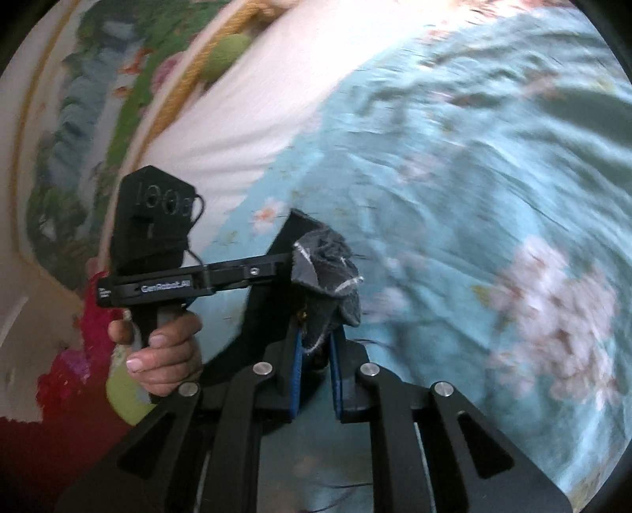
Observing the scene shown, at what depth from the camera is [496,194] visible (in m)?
0.109

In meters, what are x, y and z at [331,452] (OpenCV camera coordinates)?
(0.012, 0.119, 0.116)

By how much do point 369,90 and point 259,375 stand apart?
1.748 feet

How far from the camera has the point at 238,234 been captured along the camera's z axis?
0.592 metres

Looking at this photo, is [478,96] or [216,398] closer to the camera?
[216,398]

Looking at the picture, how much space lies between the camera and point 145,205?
15.1 cm

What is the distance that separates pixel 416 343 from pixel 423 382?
23mm

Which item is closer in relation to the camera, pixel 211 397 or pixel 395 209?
pixel 211 397

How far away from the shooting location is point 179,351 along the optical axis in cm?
16.2

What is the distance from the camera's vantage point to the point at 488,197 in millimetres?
114

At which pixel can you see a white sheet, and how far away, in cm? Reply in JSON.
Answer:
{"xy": [245, 110], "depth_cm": 53.7}

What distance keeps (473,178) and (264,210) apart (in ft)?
1.539

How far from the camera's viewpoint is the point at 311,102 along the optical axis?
1.738ft

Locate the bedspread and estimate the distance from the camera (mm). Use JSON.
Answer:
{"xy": [474, 197], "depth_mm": 124}

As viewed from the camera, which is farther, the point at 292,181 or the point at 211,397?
the point at 292,181

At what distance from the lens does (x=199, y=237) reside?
2.332 feet

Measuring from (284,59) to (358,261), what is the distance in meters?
0.613

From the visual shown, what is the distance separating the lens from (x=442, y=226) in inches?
5.46

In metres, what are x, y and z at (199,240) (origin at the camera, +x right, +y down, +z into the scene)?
(-0.362, -0.066, 0.716)
